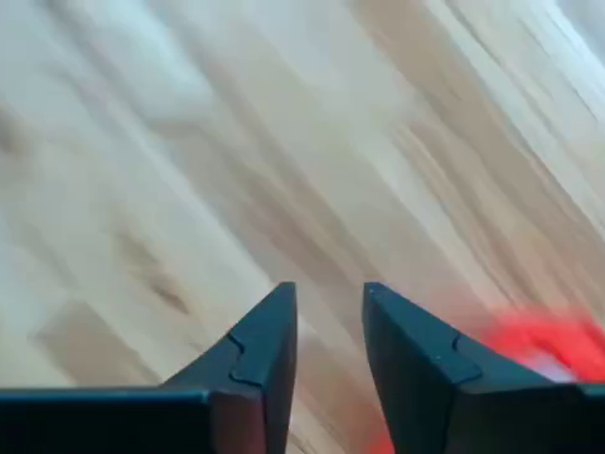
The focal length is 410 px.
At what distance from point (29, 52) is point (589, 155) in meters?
0.32

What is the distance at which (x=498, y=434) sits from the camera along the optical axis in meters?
0.05

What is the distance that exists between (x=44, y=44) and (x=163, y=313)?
0.545 ft

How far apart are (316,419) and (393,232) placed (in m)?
0.12

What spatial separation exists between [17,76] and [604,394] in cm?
28.4

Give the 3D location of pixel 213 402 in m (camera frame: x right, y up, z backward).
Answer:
(-0.008, -0.015, -0.035)

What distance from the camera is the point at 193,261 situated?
23.6cm

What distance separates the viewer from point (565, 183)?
238mm

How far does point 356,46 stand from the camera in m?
0.23

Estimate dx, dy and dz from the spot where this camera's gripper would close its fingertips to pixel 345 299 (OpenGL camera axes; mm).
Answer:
(18, -24, -131)

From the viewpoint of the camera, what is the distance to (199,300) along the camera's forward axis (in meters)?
0.24

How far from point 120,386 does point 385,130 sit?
0.22 m

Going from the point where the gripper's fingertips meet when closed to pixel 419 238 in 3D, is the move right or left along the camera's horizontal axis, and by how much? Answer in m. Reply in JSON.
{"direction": "right", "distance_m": 0.060}

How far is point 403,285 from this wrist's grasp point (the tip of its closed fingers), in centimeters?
14.2

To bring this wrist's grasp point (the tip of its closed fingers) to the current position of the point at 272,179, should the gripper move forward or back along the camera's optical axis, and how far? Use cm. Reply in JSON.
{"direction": "forward", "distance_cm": 12.4}

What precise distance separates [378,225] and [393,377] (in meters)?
0.16

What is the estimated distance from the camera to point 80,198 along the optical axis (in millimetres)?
231

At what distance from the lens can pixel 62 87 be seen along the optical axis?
0.740 feet

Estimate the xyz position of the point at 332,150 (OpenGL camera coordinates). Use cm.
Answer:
(1.7, 4.3, -23.3)

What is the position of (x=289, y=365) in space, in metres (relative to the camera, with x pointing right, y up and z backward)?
(-0.003, -0.028, -0.083)

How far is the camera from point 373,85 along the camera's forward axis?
0.23 metres

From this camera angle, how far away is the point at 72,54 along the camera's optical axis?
0.22 m
